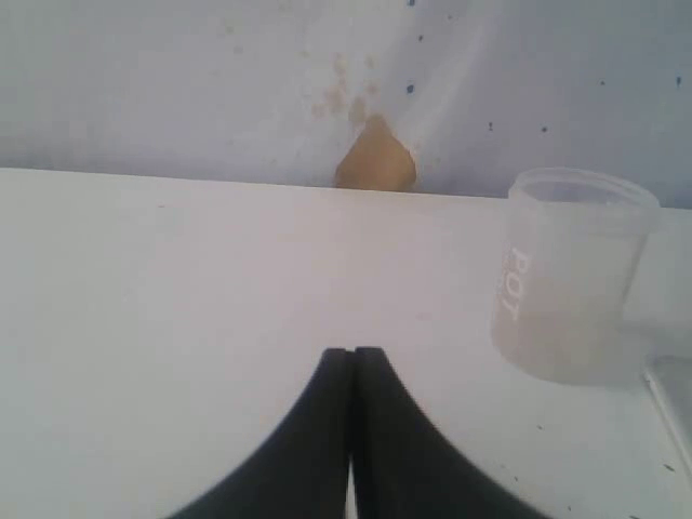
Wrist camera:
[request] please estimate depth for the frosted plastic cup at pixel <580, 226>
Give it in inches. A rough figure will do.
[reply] 14 inches.
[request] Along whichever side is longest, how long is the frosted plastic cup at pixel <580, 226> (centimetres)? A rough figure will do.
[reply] Probably 16 centimetres.
